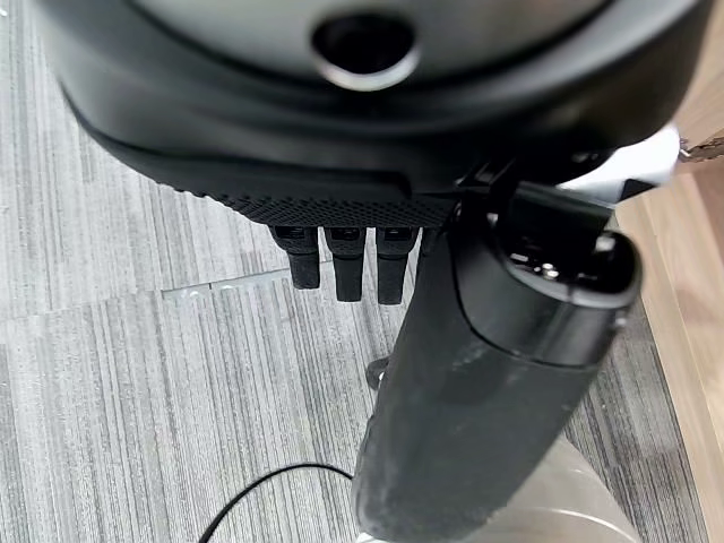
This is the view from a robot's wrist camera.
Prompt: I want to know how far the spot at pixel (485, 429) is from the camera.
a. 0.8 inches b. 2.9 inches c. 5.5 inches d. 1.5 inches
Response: b. 2.9 inches

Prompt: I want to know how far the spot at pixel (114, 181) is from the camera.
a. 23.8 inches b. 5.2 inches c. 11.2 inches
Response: a. 23.8 inches

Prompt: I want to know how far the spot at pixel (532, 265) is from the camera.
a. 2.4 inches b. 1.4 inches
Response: a. 2.4 inches

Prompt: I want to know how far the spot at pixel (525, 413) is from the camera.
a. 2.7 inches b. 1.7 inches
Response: a. 2.7 inches

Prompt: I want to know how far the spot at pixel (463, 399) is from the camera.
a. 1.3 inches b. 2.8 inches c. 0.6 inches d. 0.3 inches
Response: b. 2.8 inches

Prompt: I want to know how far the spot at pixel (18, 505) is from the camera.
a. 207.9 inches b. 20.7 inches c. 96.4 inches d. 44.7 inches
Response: b. 20.7 inches

